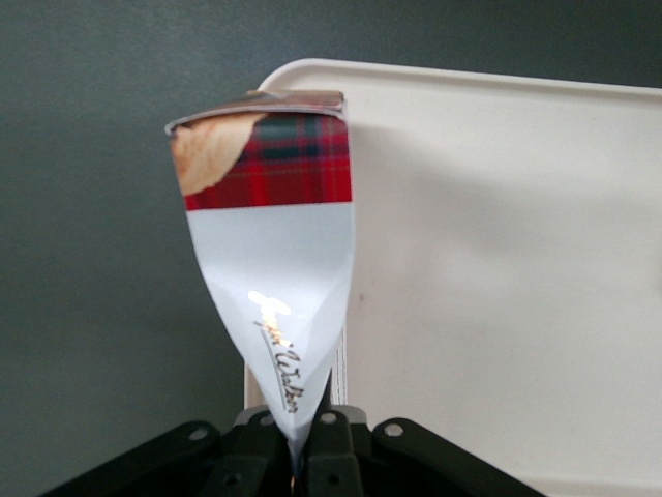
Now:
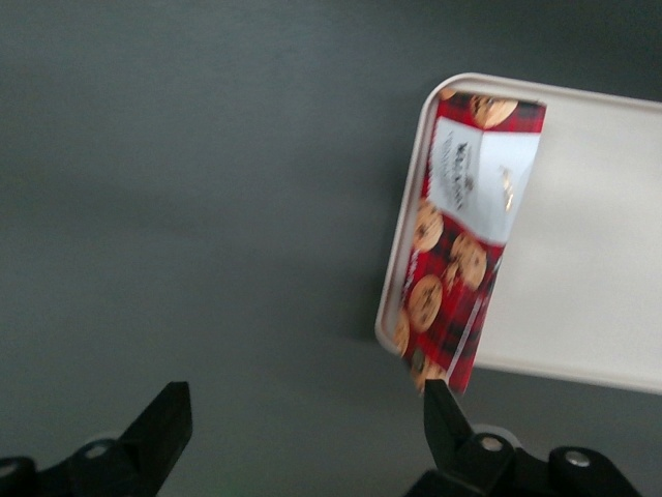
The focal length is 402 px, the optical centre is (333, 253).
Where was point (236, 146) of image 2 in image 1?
[5, 189]
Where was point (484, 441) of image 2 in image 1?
on the gripper
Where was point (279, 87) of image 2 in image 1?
[49, 98]
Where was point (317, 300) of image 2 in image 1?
[170, 397]
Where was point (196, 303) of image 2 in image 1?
out of view
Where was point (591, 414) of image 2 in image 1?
out of view
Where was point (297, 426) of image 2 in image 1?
out of view
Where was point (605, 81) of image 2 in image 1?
[526, 52]
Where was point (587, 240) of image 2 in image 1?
[537, 284]
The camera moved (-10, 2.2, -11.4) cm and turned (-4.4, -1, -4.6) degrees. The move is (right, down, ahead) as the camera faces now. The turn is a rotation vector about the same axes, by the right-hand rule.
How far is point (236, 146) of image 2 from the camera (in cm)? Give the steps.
Same point in image 1: (5, 189)
Lens distortion: small
With the camera's turn undone = (5, 189) rotated by (4.4, 1, 4.6) degrees = (18, 132)
Parallax in x = 18 - 236 = -218 px
Pixels from centre = 18 - 333 = -315 px
Depth = (focal length * move right - pixels from centre * move ahead) / parallax = (402 * (-10) - (-315) * (-11.4)) / (-218) = (-4020 - 3591) / (-218) = -7611 / (-218) = 34.9 cm
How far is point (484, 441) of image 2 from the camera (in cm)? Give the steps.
Same point in image 1: it moves with the camera, so can't triangulate
Depth ≈ 10.4 cm
